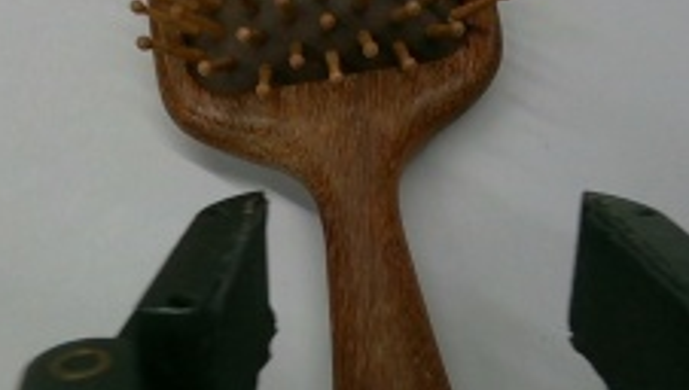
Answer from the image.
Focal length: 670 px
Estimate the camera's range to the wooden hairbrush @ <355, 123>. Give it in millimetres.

154 millimetres.

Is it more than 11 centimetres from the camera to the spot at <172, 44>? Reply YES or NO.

YES.

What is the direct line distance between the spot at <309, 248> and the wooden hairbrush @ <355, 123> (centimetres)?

3.1 centimetres.

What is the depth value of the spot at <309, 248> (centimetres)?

15.7 centimetres.

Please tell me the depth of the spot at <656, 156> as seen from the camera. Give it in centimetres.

16.1 centimetres.

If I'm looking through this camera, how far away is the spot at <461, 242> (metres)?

0.156 metres.

